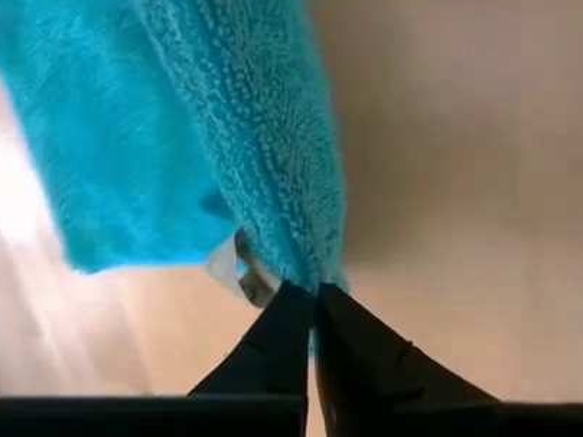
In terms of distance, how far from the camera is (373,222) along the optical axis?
0.151 m

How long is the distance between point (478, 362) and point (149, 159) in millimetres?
139

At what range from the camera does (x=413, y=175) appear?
0.459 feet

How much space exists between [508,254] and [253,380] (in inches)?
3.87

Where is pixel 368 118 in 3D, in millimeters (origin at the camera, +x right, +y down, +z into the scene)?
(23, -30, 141)

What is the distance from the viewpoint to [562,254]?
0.126 meters

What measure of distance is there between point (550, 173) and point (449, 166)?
25mm

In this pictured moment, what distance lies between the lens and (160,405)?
0.113 feet

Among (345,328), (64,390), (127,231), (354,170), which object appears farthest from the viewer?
(64,390)

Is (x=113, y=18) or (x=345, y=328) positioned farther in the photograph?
(x=113, y=18)

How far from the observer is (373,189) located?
0.486 feet

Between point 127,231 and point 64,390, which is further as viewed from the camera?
point 64,390

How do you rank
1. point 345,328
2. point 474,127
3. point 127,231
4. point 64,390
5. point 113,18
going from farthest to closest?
point 64,390
point 127,231
point 113,18
point 474,127
point 345,328

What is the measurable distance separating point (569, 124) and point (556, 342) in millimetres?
61

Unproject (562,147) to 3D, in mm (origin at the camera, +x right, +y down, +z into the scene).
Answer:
(67, -18, 119)

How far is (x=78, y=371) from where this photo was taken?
28.5 cm

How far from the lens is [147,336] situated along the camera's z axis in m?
0.235

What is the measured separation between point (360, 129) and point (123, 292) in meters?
0.153

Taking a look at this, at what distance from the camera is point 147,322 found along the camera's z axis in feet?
0.758

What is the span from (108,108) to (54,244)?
107 millimetres

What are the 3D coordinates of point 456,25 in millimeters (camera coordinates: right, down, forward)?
(42, -49, 122)

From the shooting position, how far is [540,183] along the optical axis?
12.4cm

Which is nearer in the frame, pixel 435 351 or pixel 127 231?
pixel 435 351
